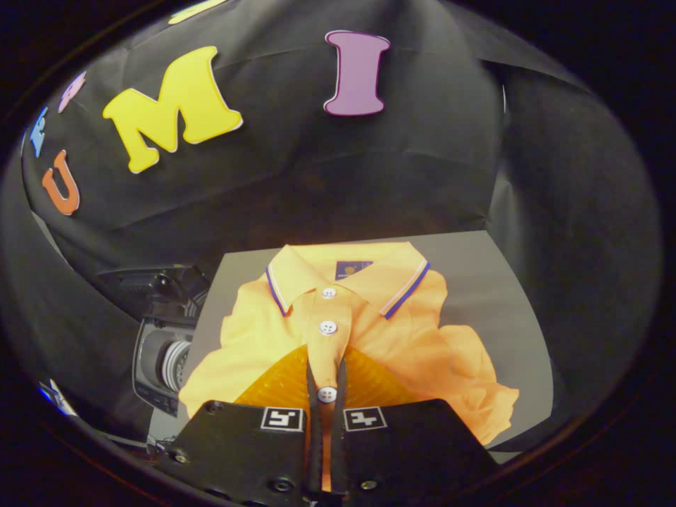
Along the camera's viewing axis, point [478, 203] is 50 cm out.
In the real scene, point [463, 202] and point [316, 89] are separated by 49 cm, point to point.
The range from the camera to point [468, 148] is 42 cm.
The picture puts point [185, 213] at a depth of 56 cm.
